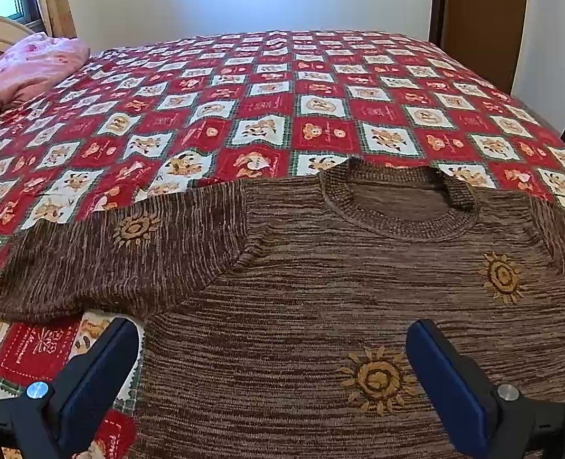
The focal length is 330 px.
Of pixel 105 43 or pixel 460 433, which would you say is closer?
pixel 460 433

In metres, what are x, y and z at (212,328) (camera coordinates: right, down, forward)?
(-0.053, 0.075, 0.237)

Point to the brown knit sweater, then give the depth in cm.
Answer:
[321, 313], 24.6 cm

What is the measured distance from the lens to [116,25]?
1760 millimetres

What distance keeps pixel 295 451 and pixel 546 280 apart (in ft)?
0.91

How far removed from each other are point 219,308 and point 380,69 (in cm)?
74.1

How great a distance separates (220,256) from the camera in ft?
0.94

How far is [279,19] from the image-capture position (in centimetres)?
189.4

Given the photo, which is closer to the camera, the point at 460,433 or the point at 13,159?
the point at 460,433

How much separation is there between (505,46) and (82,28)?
10.354 ft

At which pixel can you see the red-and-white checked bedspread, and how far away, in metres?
(215,112), 0.538 metres

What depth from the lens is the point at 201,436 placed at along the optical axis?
17.8 centimetres

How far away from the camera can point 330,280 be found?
0.883 feet

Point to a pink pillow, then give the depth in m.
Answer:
[30, 72], 0.835 m

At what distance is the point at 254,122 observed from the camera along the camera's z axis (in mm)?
497

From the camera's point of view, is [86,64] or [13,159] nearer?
[13,159]

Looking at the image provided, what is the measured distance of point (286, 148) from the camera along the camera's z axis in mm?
439

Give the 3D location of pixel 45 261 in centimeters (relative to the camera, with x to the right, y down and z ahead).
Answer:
(-26.5, 3.6, 29.6)

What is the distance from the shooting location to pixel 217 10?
181.2 centimetres

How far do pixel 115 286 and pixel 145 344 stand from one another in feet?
0.19
